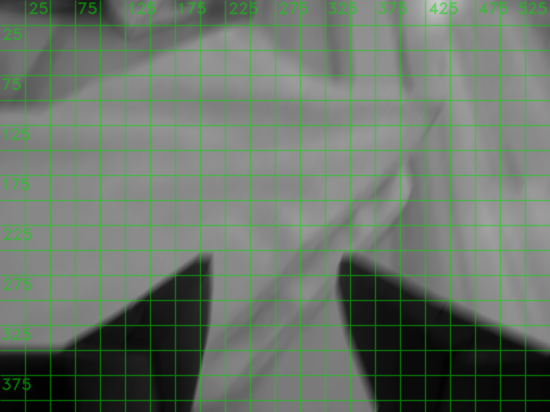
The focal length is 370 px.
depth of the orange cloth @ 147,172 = 20.4 cm
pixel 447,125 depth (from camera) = 32.1 cm
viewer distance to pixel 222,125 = 23.7 cm
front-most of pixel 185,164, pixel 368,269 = pixel 368,269
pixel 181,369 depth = 7.2 cm
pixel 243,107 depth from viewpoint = 24.1 cm
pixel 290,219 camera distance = 21.6 cm
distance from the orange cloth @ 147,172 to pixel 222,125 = 6.0 cm
